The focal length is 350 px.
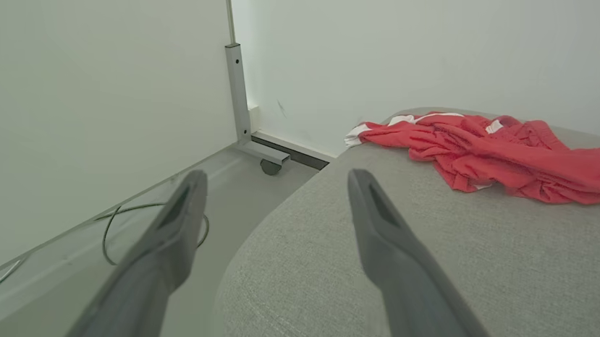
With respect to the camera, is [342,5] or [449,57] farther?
[342,5]

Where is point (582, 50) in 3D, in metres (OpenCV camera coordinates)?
(0.486, -0.204, 0.629)

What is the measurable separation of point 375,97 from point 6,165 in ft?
2.662

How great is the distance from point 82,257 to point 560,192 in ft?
2.984

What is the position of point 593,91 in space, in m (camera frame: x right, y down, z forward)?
(0.514, -0.135, 0.641)

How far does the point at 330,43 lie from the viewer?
91.3 cm

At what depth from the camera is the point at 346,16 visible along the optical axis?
33.84 inches

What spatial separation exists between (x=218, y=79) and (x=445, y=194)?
2.578ft

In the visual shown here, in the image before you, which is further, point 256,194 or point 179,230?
point 256,194

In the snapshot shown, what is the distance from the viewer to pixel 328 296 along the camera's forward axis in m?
0.314

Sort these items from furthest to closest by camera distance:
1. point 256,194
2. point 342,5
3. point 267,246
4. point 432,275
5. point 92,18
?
1. point 256,194
2. point 342,5
3. point 92,18
4. point 267,246
5. point 432,275

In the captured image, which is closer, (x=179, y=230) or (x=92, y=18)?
(x=179, y=230)

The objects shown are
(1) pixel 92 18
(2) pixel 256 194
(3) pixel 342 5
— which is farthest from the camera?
(2) pixel 256 194

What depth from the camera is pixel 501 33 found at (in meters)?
0.690

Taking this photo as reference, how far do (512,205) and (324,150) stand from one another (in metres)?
0.709

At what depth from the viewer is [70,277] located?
75.2 cm

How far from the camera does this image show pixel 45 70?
2.089ft

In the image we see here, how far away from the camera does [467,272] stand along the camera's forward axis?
12.26 inches

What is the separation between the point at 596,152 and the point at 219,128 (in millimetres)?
890

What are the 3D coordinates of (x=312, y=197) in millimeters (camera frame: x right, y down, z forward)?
(15, 34, 424)

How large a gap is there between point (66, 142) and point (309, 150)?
65.0 cm

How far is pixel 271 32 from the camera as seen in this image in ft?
3.311

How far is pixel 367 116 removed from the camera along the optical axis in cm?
92.5
